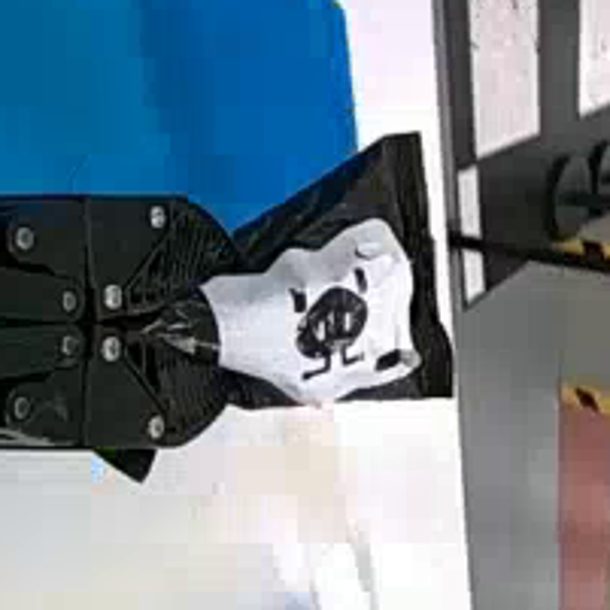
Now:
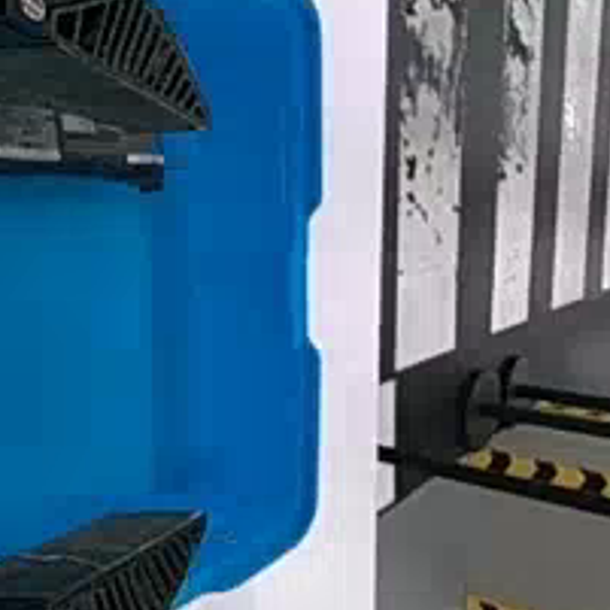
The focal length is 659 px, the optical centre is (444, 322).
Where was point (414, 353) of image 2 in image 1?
[494, 138]
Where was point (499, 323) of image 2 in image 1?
[587, 105]
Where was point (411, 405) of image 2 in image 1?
[494, 193]
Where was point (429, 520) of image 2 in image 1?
[520, 310]
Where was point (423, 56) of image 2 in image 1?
out of view
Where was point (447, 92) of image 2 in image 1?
out of view
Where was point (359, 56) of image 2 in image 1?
out of view
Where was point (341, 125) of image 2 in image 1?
out of view
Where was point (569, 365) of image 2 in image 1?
out of view
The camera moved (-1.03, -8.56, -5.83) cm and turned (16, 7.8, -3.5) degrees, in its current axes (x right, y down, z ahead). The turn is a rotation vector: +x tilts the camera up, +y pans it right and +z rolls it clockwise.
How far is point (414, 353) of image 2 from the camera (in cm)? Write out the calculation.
In image 1: (494, 138)
Lens distortion: small
With the camera's turn undone = (494, 138) rotated by (-16, -7.8, 3.5) degrees = (409, 327)
Disparity in y = 327 − 353 = -26 px
Pixels from centre = 327 − 322 = 5 px
Depth = (focal length × move down − pixels from centre × move ahead) ÷ disparity = (659 × (-8.56) − 5 × (-5.83)) ÷ (-26) = (-5641.04 − (-29.15)) ÷ (-26) = -5611.89 ÷ (-26) = 215.8 cm
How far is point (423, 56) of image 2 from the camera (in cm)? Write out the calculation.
In image 1: out of view, so can't triangulate
Estimated depth ≈ 200.7 cm
